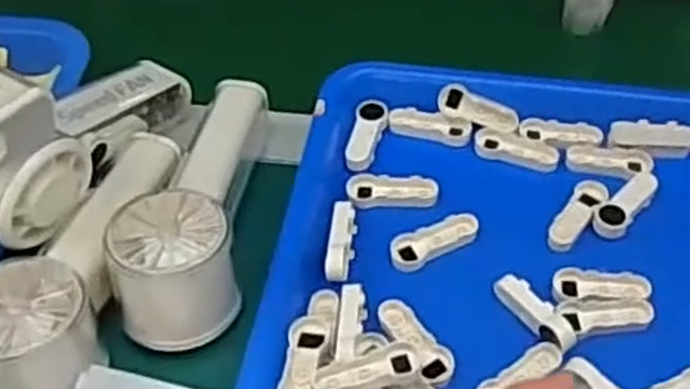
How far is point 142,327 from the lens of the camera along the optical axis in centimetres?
42.7

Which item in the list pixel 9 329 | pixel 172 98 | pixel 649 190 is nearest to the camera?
pixel 9 329

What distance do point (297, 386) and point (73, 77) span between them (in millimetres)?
236

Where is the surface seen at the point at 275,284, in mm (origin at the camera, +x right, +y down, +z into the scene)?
(-32, 44, 434)

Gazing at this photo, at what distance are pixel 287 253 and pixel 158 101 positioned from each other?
13.2 cm

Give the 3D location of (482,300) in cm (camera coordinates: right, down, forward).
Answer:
(7.3, 5.6, 44.5)

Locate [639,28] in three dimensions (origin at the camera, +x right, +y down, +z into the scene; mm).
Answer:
(347, -195, 964)

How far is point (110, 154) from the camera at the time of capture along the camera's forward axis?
0.476m

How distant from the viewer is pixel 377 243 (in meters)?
0.470

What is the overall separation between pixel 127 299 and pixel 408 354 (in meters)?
0.135

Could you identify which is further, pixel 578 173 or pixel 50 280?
pixel 578 173

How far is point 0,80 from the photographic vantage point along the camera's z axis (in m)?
0.397

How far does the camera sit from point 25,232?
42.4cm

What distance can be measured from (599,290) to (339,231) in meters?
0.141

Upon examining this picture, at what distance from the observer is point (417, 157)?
0.507 meters

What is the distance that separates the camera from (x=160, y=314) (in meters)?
0.418

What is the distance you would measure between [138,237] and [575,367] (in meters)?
0.215

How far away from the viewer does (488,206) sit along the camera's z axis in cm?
47.3

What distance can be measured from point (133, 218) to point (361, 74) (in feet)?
0.535

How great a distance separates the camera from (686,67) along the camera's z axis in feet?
3.131

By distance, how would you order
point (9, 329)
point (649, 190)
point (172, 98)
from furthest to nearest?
point (172, 98) → point (649, 190) → point (9, 329)
